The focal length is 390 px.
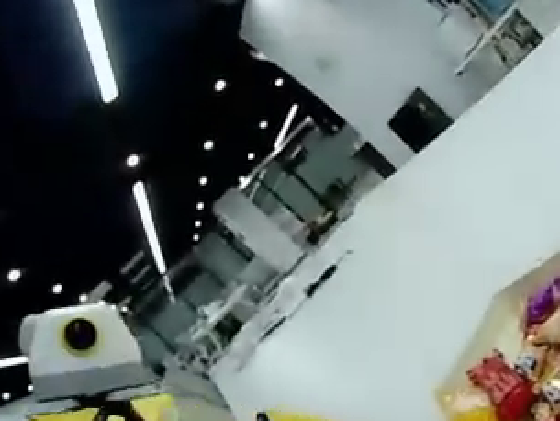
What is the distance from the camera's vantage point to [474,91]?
8.381ft

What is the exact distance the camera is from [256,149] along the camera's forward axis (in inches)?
234.09

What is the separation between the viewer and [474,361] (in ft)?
1.00

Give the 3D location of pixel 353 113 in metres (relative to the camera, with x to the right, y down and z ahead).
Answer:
(0.691, -0.874, 3.419)

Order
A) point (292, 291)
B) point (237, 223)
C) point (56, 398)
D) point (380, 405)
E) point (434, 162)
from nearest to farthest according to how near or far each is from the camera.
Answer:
point (56, 398) → point (380, 405) → point (434, 162) → point (292, 291) → point (237, 223)

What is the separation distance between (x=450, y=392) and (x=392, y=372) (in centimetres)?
17.2

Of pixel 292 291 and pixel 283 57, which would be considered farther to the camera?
pixel 283 57

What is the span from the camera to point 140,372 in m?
0.23

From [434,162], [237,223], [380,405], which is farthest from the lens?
[237,223]

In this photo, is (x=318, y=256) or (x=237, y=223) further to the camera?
(x=237, y=223)

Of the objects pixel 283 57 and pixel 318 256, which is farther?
pixel 283 57

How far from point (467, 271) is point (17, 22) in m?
2.60

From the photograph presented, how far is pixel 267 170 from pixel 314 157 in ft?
2.59

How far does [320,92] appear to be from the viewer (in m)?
3.53

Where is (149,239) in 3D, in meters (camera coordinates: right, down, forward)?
(-1.911, 0.428, 5.471)

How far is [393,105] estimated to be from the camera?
3.03m

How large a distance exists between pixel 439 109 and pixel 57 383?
2919 millimetres

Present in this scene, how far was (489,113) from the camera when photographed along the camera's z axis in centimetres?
96.4

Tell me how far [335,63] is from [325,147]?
304.9 centimetres

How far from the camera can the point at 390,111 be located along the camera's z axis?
3.10 m

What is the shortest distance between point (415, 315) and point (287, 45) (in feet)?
10.55

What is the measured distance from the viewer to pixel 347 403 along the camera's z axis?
47.8 centimetres

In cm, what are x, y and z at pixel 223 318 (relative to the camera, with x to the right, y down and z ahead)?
(-83.3, 164.3, 568.5)
